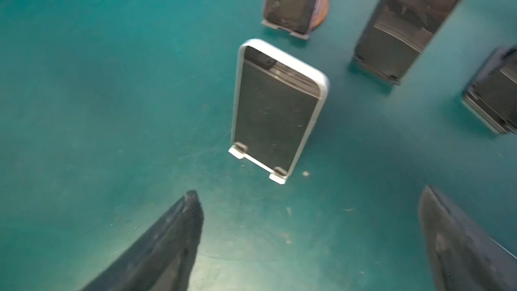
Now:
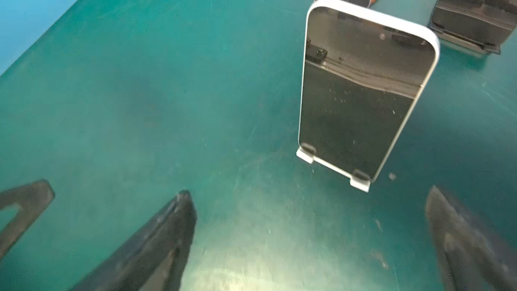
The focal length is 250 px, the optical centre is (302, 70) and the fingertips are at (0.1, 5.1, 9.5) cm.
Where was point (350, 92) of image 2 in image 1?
[271, 107]
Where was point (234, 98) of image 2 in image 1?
[181, 97]
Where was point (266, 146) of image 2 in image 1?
[204, 141]
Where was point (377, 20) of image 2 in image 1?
[286, 63]
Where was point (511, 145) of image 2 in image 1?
[396, 156]
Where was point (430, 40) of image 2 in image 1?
[320, 82]
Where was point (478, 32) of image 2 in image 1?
[386, 67]
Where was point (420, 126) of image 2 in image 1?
[334, 135]
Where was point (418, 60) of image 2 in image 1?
[313, 95]
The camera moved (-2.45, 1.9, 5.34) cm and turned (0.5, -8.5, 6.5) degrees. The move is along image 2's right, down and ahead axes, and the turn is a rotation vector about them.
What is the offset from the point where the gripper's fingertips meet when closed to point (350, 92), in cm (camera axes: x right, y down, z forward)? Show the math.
Match in image 1: (271, 107)
Lens distortion: small
Corrected for the turn = (271, 107) rotated by (-0.5, 8.5, -6.5) degrees = (313, 110)
Shift in x = 313 - 350 = -37 px
Pixels from centre = 313 - 302 = 11 px
Depth = (focal length · move right - pixels from centre · move ahead) / shift = (250 · (-2.45) - 11 · 5.34) / (-37) = (-612.5 - 58.74) / (-37) = -671.24 / (-37) = 18.1 cm
Right of the camera = (x - centre x) · depth / focal length = (350 - 302) · 18.1 / 250 = 3.5 cm
Down from the camera = (y - centre y) · depth / focal length = (92 - 70) · 18.1 / 250 = 1.6 cm
From the fingertips = (right, down, depth) - fingertips = (3.5, 1.6, 18.1) - (0.1, 5.1, 9.5) = (3.4, -3.5, 8.6) cm
If I closed now, would that point be between the fingertips? no
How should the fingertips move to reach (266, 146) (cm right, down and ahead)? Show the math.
Match in image 1: (204, 141)
Lens distortion: small
Corrected for the turn = (204, 141) rotated by (-0.5, 8.5, -6.5) degrees = (253, 148)
Shift in x = 253 - 266 = -13 px
Pixels from centre = 253 - 302 = -49 px
Depth = (focal length · move right - pixels from centre · move ahead) / shift = (250 · (-2.45) - (-49) · 5.34) / (-13) = (-612.5 - (-261.66)) / (-13) = -350.84 / (-13) = 27.0 cm
Right of the camera ≈ -3.9 cm
Down from the camera ≈ 7.6 cm
From the fingertips = (right, down, depth) - fingertips = (-3.9, 7.6, 27.0) - (0.1, 5.1, 9.5) = (-4.0, 2.5, 17.5) cm
If I closed now, would that point be between the fingertips? no
